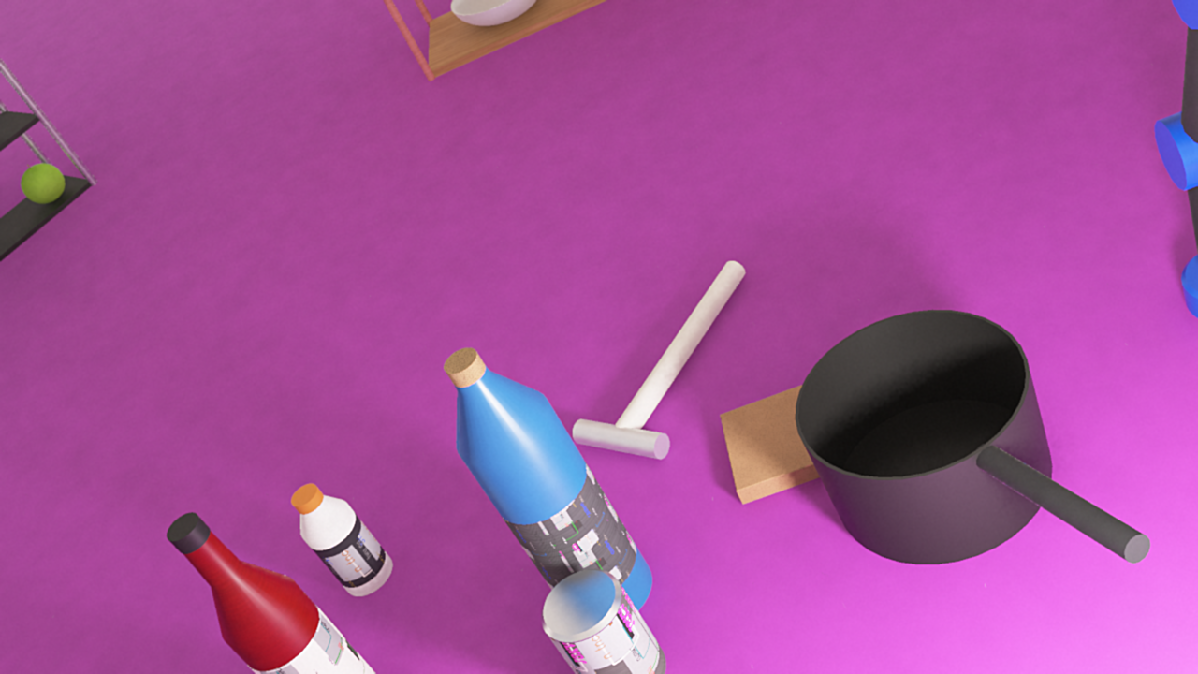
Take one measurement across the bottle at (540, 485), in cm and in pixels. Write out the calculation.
Actual span ≈ 8.5 cm
Edges: (499, 513), (581, 458)
Apparent span = sqrt((581 - 499)^2 + (513 - 458)^2) = 99 px
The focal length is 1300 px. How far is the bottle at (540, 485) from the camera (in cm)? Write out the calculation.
Distance = focal length * actual span / apparent span = 1300 * 8.5 / 99 = 111.6 cm
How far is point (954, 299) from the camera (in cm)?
133.5
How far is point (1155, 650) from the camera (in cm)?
96.6
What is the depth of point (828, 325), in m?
1.384
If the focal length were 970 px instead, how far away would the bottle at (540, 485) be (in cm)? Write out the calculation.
Distance = focal length * actual span / apparent span = 970 * 8.5 / 99 = 83.3 cm
